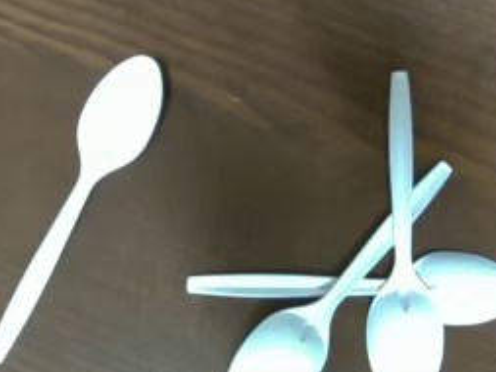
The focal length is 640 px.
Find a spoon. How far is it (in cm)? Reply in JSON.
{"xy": [118, 118], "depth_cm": 32.3}
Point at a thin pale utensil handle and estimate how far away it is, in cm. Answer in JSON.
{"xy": [432, 183], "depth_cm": 33.0}
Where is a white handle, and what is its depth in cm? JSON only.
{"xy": [32, 284], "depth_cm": 31.6}
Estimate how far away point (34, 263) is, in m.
0.318
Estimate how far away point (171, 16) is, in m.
0.347
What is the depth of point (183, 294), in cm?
31.8
